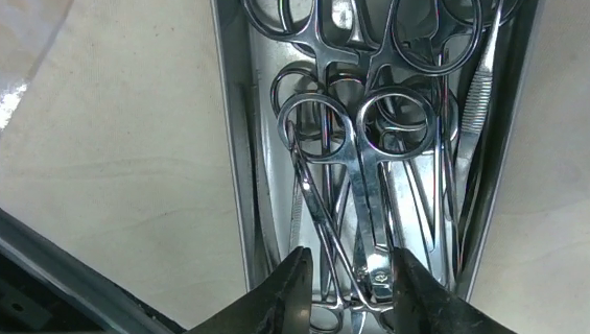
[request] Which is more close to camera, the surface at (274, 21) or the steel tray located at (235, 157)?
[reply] surface at (274, 21)
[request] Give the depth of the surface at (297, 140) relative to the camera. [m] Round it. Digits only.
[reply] 0.17
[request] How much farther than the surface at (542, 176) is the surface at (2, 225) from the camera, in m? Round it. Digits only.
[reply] 0.10
